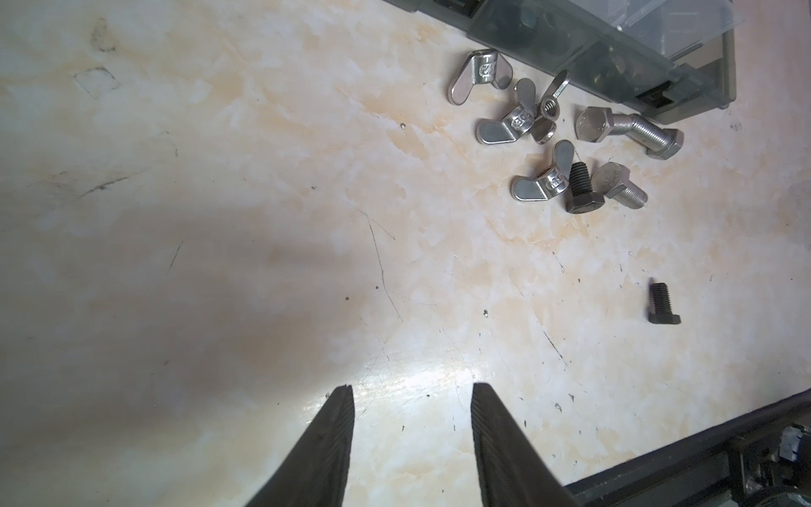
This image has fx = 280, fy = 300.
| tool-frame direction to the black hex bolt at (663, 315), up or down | Down. |
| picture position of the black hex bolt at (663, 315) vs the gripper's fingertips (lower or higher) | Higher. |
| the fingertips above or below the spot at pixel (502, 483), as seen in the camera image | Above. |
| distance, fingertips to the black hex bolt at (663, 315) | 26 cm. |
